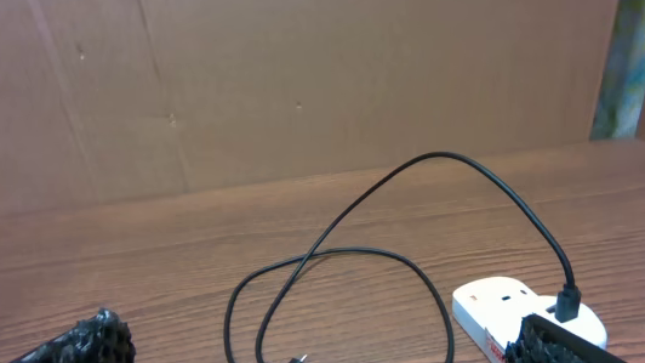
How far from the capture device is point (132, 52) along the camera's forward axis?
557mm

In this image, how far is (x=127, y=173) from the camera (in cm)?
62.6

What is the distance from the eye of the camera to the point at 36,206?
63.9cm

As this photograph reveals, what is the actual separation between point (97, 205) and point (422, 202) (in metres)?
0.505

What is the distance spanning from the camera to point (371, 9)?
0.551 meters

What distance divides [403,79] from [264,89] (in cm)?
20.7

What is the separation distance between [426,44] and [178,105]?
37.5cm

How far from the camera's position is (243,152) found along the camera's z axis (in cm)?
62.3

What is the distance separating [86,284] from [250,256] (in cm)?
18.4

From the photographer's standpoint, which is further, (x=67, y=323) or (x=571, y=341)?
(x=67, y=323)

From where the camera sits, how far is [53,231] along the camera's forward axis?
1.861 feet

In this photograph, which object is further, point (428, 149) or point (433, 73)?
point (428, 149)

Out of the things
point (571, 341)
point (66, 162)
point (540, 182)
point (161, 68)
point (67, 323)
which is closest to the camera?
point (571, 341)

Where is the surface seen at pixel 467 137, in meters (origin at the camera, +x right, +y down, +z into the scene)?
(0.234, -0.070, 0.633)

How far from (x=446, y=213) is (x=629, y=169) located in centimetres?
28.3

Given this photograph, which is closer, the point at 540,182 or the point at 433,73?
the point at 540,182

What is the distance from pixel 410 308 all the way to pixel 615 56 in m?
0.540

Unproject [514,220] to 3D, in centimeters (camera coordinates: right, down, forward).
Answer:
(22.5, 4.5, 45.5)

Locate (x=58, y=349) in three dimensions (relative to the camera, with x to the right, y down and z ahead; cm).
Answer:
(-4.9, 3.1, 7.2)

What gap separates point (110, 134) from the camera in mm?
601

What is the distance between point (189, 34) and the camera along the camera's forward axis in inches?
21.75

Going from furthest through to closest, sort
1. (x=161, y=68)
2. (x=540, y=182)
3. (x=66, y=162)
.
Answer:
1. (x=66, y=162)
2. (x=161, y=68)
3. (x=540, y=182)

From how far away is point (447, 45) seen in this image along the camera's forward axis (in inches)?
22.64
